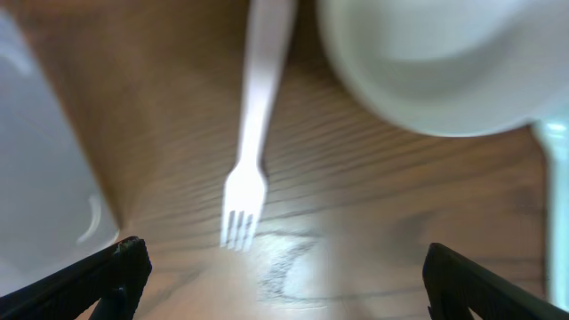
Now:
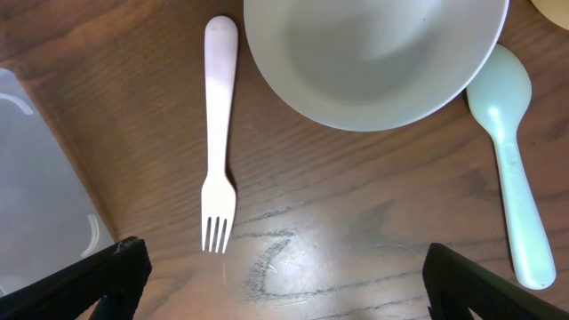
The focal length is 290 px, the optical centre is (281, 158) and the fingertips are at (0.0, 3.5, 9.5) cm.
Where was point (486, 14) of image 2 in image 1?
out of view
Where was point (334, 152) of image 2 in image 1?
[379, 153]
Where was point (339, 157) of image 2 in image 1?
[383, 159]
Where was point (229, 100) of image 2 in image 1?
[274, 83]
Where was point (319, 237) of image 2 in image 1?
[349, 242]
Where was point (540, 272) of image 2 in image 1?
out of view
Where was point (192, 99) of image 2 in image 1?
[224, 77]
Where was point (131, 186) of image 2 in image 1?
[144, 167]
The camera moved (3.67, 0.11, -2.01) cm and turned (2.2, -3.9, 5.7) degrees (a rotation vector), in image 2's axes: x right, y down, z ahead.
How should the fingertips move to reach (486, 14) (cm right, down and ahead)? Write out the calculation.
Same point in image 1: out of view, so can't triangulate
Depth ≈ 13.8 cm
Right of the camera ≈ 9.9 cm
Down from the camera ≈ -7.0 cm
Offset = (right, down, depth) - fingertips = (9.9, -7.0, 13.8) - (0.0, 3.5, 9.5) = (9.9, -10.5, 4.3) cm
Between the fingers? no
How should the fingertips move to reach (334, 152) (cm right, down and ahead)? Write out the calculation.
Same point in image 1: (379, 153)
Lens distortion: small
Corrected for the turn = (379, 153) rotated by (-2.2, 3.9, -5.7) degrees = (401, 153)
Shift in x = 401 - 334 = 67 px
Pixels from centre = 401 - 281 = 120 px
Depth = (focal length * move right - pixels from centre * move ahead) / shift = (290 * 3.67 - 120 * (-2.01)) / 67 = (1064.3 - (-241.2)) / 67 = 1305.5 / 67 = 19.5 cm
Right of the camera = (x - centre x) * depth / focal length = (334 - 281) * 19.5 / 290 = 3.6 cm
Down from the camera = (y - centre y) * depth / focal length = (152 - 158) * 19.5 / 290 = -0.4 cm
Offset = (right, down, depth) - fingertips = (3.6, -0.4, 19.5) - (0.0, 3.5, 9.5) = (3.6, -3.9, 10.0) cm
Between the fingers? no
